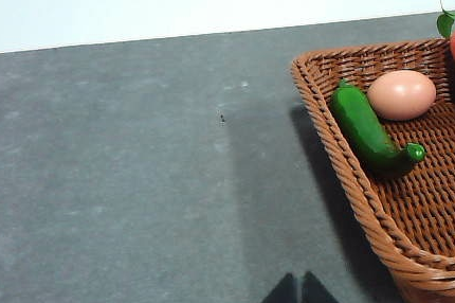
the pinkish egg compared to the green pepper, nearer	the green pepper
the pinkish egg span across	0.058 m
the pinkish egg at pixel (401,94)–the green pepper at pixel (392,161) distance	0.097 m
